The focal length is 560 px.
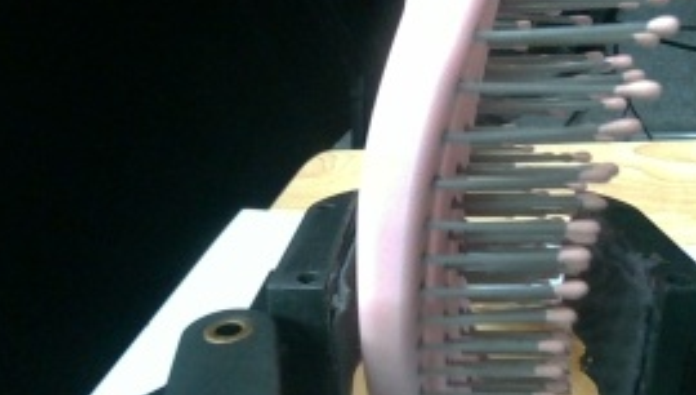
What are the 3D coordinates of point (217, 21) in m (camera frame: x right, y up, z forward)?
(-0.259, 0.356, 1.180)

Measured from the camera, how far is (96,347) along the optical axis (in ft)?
3.60

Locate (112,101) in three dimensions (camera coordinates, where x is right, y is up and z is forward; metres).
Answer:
(-0.420, 0.172, 1.066)

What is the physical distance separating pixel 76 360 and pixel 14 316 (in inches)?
5.40

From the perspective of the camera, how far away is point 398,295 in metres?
0.07

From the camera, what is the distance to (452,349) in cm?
7.7

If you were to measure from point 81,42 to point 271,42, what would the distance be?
0.39 m

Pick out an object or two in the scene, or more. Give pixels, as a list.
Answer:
- brush [473, 223]

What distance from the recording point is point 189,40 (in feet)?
3.76

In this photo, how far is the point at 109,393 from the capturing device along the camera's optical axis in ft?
1.37

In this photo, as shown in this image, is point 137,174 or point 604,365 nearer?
point 604,365

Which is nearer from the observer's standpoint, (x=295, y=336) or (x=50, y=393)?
(x=295, y=336)

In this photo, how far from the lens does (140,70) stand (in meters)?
1.09

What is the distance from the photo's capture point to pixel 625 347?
7.6 centimetres

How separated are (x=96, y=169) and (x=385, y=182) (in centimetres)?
109.2

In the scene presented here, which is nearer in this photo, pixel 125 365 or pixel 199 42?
pixel 125 365

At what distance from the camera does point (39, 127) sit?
996 mm

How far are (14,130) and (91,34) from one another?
0.677 feet
